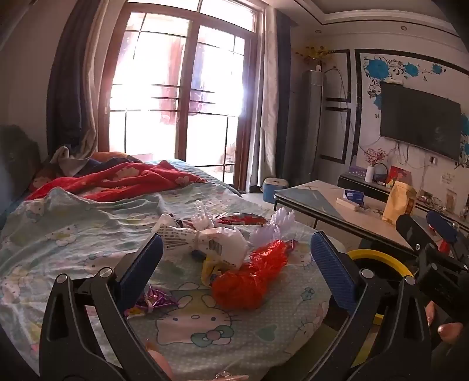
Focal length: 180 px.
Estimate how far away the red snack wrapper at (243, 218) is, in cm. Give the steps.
Actual size: about 9.8 cm
Endpoints: (216, 218), (266, 219)
Apparent size = sqrt((266 - 216)^2 + (219 - 218)^2) = 50 px
Depth = focal length * actual size / apparent size = 180 * 9.8 / 50 = 35.3 cm
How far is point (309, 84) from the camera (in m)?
2.038
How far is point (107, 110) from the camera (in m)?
1.222
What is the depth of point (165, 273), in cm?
25.6
